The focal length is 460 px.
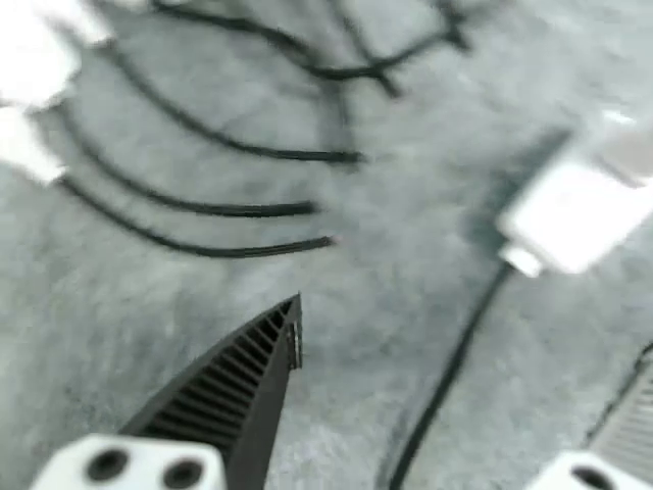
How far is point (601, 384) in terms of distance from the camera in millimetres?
159

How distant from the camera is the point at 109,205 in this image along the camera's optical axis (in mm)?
195

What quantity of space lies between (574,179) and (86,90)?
0.196 metres

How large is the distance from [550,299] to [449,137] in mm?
68

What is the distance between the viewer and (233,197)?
18.5 centimetres

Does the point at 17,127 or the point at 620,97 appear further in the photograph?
the point at 17,127

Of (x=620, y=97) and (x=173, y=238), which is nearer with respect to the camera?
(x=620, y=97)

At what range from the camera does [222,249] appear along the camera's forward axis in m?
0.183

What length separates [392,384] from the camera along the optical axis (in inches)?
6.75

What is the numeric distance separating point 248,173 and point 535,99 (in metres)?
0.110

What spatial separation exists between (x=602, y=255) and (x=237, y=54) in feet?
0.513

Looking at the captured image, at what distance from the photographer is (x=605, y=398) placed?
0.159 m

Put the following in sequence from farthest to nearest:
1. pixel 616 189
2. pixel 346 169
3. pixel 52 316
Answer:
pixel 52 316 > pixel 346 169 > pixel 616 189

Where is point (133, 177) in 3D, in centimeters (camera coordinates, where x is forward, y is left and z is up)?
(19.3, 8.1, 2.8)

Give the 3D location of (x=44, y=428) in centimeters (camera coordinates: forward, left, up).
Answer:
(19.6, 12.0, -7.8)

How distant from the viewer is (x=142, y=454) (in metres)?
0.072

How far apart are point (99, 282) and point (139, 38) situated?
0.342ft

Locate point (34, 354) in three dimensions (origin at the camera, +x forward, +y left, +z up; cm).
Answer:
(19.8, 12.5, -4.7)

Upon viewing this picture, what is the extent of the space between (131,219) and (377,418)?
12.7 cm

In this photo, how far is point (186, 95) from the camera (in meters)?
0.190

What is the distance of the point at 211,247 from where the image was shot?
0.607ft

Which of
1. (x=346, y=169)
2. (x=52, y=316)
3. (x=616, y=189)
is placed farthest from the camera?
(x=52, y=316)
